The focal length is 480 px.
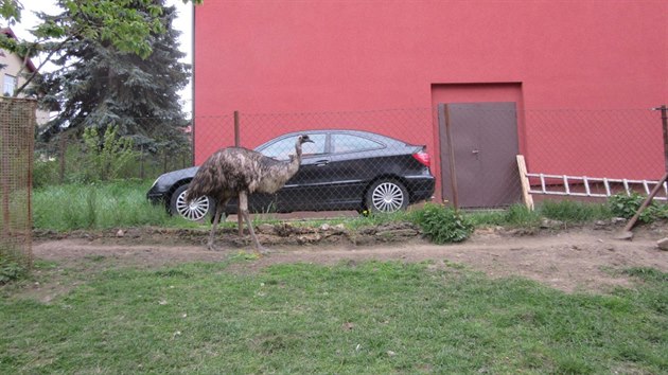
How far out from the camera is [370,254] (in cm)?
582

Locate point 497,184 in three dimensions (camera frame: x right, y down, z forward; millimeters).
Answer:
(3515, -57, 10383)

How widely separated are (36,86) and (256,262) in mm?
15287

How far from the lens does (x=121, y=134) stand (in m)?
16.6

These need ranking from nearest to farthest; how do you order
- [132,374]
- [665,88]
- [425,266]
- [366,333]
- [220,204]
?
[132,374], [366,333], [425,266], [220,204], [665,88]

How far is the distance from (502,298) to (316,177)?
3976 mm

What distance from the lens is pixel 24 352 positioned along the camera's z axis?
3326mm

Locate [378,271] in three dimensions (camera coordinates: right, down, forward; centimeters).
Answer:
(46, 88, 502)

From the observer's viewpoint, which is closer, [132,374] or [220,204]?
[132,374]

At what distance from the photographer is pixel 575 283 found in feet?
15.4

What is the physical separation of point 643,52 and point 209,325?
11.2m

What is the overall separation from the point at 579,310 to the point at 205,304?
3120mm

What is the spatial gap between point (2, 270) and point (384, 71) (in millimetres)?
8089

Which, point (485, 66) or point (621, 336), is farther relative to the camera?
point (485, 66)

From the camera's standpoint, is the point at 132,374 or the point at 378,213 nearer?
the point at 132,374

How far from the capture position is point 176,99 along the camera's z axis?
62.8 feet

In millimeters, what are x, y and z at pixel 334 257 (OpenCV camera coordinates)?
(6, 829, 5691)

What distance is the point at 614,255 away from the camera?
5.42 metres

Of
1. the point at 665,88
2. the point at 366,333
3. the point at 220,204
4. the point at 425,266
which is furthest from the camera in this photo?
the point at 665,88

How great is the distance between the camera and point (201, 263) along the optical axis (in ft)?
17.8

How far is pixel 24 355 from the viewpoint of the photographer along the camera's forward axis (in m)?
3.28

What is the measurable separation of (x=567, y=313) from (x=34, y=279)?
498 cm

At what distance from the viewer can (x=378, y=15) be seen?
1077 cm
